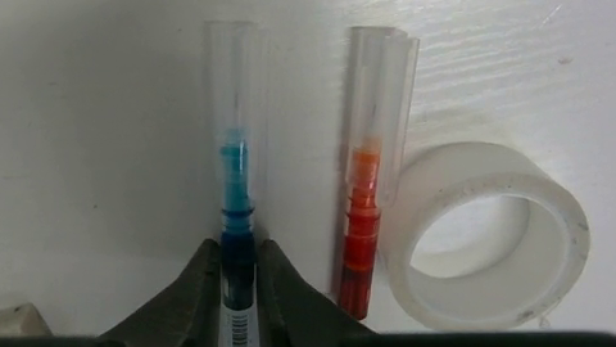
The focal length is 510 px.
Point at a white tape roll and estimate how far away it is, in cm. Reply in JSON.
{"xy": [516, 288], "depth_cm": 14.1}
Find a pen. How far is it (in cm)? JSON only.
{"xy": [383, 53], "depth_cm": 12.4}
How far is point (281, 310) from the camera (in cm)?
9.4
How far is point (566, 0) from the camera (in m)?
0.118
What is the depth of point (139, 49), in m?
0.126
